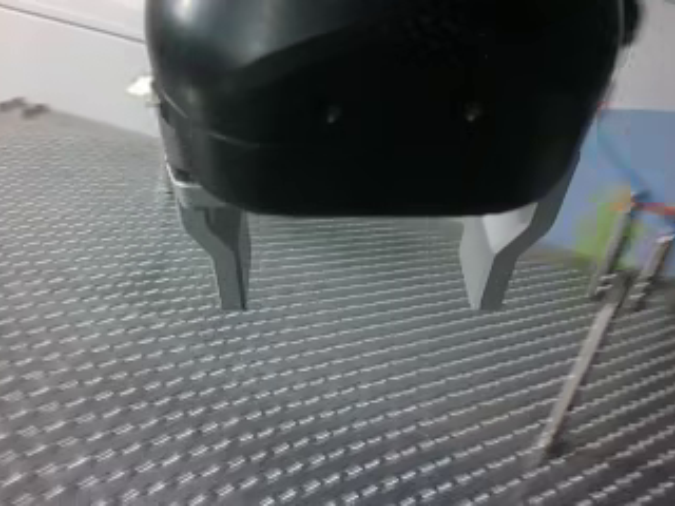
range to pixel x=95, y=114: 0.80m
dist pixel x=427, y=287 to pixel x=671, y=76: 0.41m
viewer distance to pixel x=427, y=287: 0.57m
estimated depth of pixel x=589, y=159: 0.76m
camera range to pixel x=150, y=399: 0.35m
